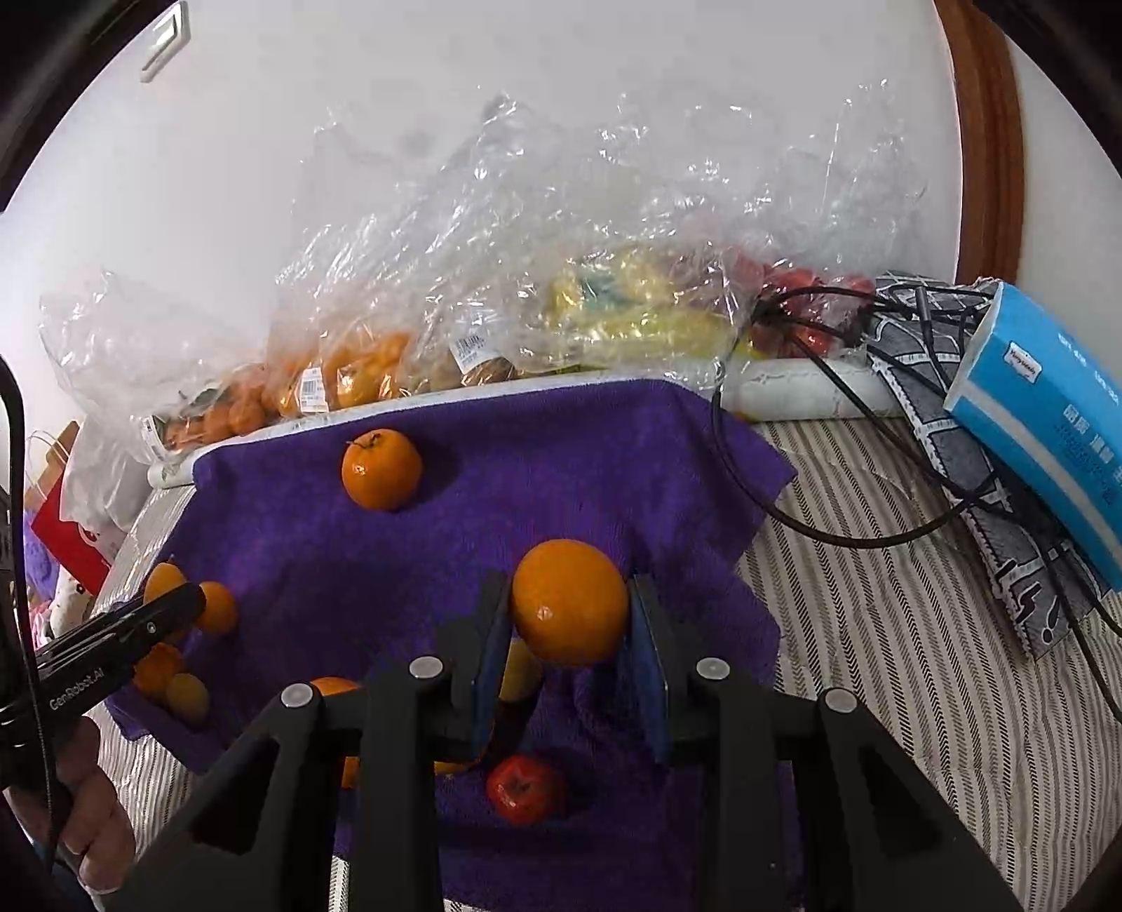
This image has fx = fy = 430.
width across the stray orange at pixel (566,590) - 3 cm
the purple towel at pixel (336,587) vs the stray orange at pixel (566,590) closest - The stray orange
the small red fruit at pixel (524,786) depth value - 10 cm
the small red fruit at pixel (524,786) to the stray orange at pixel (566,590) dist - 6 cm
